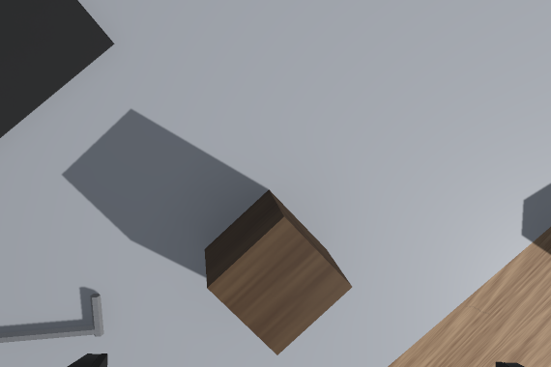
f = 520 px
Looking down the gripper's axis, the fingertips are behind the hex key by 11.9 centimeters.
Aiming the tool tip at the cube located at [273, 272] without moving forward requires 0.3 centimeters left and 0.2 centimeters up.
With the gripper as reference, the hex key sits to the left.
Seen from the wrist camera, pixel [260, 346] is offset from the fingertips by 0.7 centimeters left.
The remaining forward travel before the fingers are even with the cube located at [273, 272] is 8.4 centimeters.
